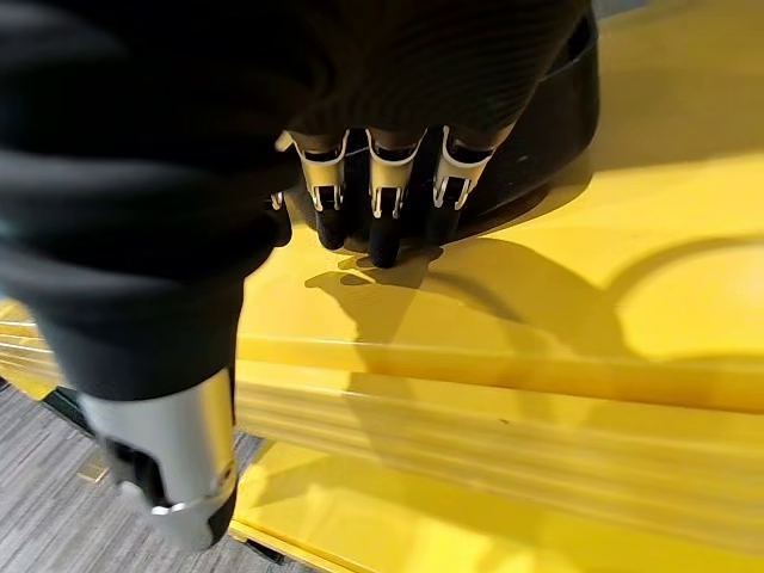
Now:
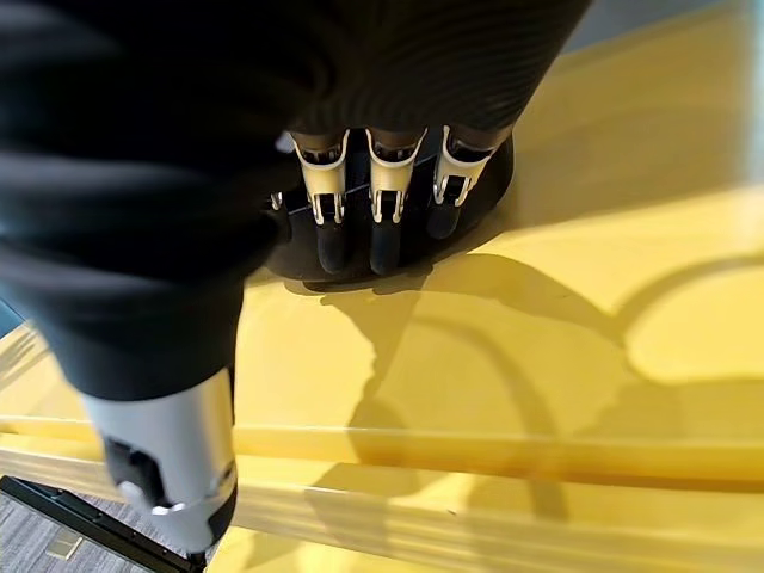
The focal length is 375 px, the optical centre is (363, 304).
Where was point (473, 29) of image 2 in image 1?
on the gripper
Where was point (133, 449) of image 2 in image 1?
on the gripper
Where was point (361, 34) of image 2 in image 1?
on the gripper
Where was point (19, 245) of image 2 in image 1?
on the gripper
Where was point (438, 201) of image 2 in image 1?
on the gripper
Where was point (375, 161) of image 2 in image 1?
on the gripper
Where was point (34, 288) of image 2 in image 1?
on the gripper
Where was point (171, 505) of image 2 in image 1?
on the gripper
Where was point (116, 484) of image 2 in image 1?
on the gripper
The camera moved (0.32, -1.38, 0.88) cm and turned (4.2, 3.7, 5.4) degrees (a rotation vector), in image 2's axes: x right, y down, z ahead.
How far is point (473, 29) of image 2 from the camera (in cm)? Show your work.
In image 1: it moves with the camera, so can't triangulate
Estimated depth ~ 6.1 cm
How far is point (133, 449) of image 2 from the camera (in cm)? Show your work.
In image 1: it moves with the camera, so can't triangulate
Estimated depth ~ 6.4 cm
